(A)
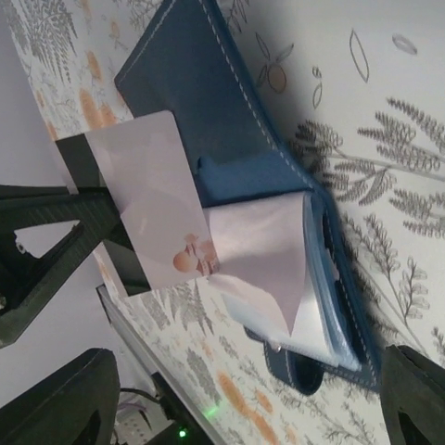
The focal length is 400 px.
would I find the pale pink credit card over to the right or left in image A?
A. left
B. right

A

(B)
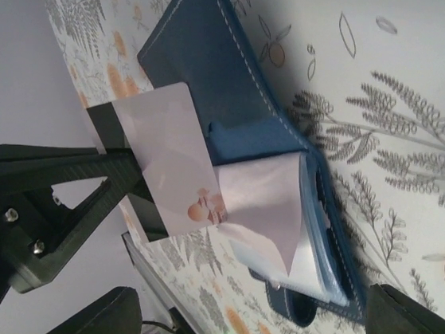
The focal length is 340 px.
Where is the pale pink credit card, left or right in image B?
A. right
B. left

B

